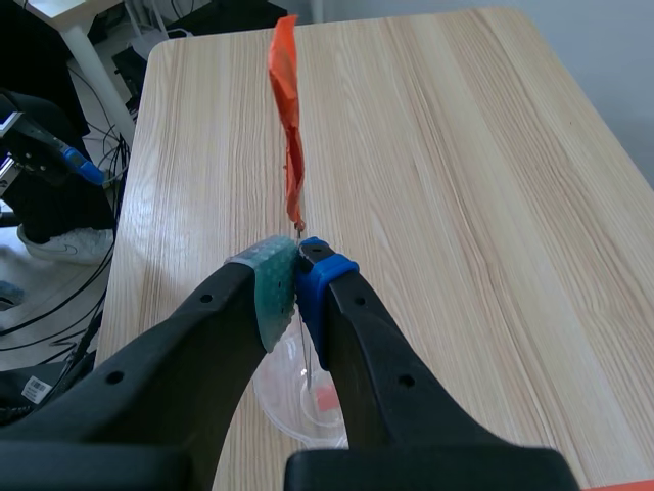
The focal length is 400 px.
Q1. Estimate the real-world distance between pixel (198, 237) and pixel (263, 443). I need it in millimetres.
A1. 217

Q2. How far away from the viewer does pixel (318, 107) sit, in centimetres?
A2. 52.9

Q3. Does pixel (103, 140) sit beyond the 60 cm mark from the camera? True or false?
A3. true

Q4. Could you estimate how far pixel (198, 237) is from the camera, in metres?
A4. 0.429

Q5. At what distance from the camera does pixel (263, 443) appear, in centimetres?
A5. 32.8

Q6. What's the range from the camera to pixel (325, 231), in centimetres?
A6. 43.1

